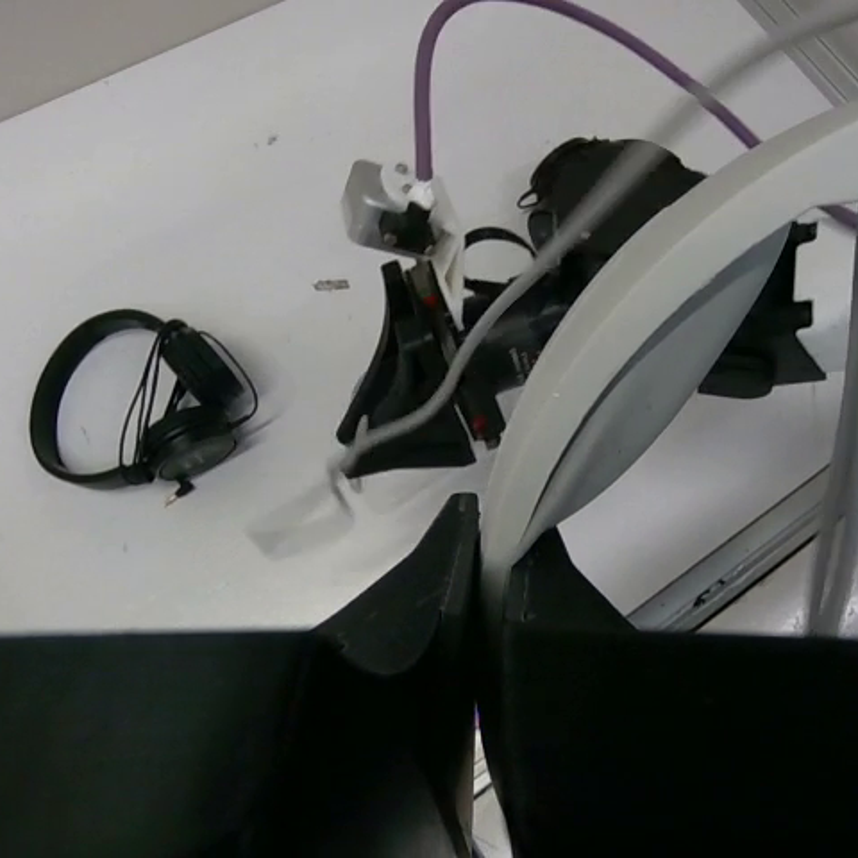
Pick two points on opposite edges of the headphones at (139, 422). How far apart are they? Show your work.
Real size ≈ 13.0 cm
Edge pixels: (125, 485), (164, 321)
Size in pixels = √((164 − 125)² + (485 − 321)²) = 169 px
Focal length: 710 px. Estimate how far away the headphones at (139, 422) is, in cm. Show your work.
Distance = focal length × real size ÷ size in pixels = 710 × 13.0 ÷ 169 = 54.6 cm
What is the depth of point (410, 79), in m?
0.704
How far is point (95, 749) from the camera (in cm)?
3.1
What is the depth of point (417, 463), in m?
0.416
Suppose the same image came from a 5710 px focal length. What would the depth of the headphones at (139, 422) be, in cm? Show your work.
Distance = focal length × real size ÷ size in pixels = 5710 × 13.0 ÷ 169 = 439.2 cm
